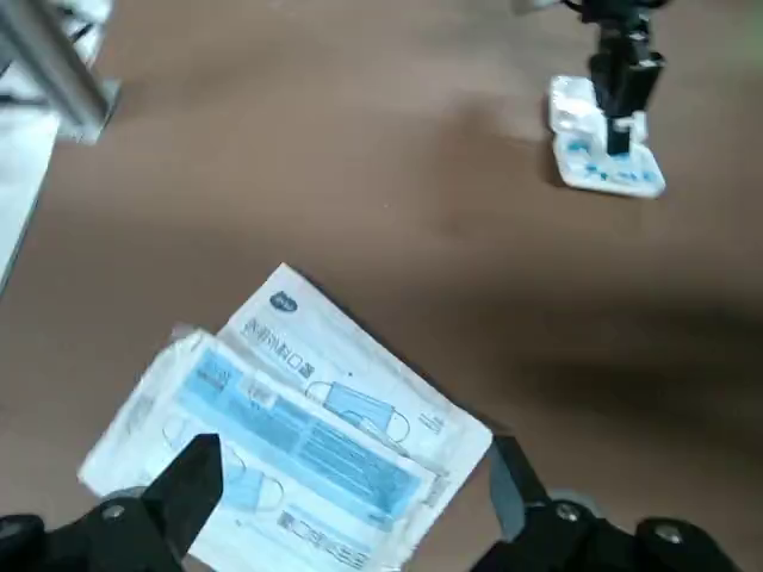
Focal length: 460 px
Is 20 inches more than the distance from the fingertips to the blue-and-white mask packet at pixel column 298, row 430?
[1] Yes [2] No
1

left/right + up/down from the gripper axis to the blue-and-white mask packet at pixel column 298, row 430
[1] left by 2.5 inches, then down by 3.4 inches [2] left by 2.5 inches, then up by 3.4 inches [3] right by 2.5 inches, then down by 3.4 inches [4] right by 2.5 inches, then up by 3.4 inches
1

